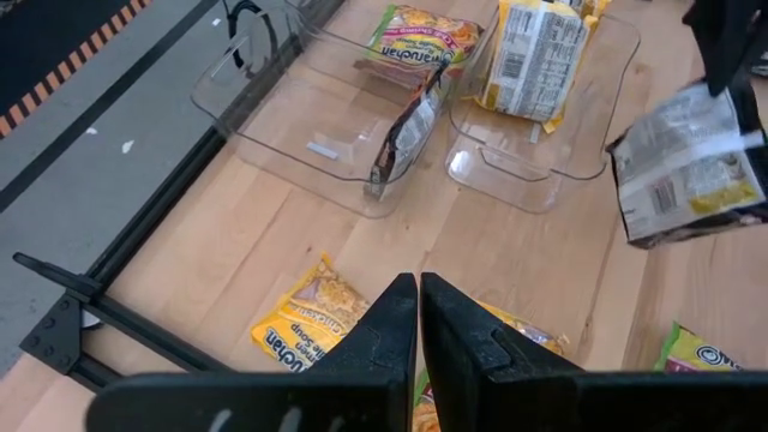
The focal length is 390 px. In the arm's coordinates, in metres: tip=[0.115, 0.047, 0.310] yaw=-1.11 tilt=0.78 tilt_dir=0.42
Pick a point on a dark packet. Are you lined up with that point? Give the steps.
Dark packet: at (689, 155)
Going straight down, the gripper lands at: (386, 368)
Error right in the picture ≈ 0.214 m
Error up in the picture ≈ 0.132 m
Picture right, in the arm's axes = (cos(yaw), sin(yaw)) = (cos(-1.11), sin(-1.11)) = (0.445, -0.896)
Picture up, in the arm's axes = (-sin(yaw), cos(yaw)) = (0.896, 0.445)
Move = error right * picture right + error up * picture up = 0.214 * (0.445, -0.896) + 0.132 * (0.896, 0.445) = (0.214, -0.133) m
New position = tip + move = (0.115, 0.047) + (0.214, -0.133) = (0.329, -0.086) m
Length of the move = sqrt(0.214^2 + (-0.133)^2) = 0.252 m
Lined up (within 0.02 m)? 0.252 >= 0.02, so no
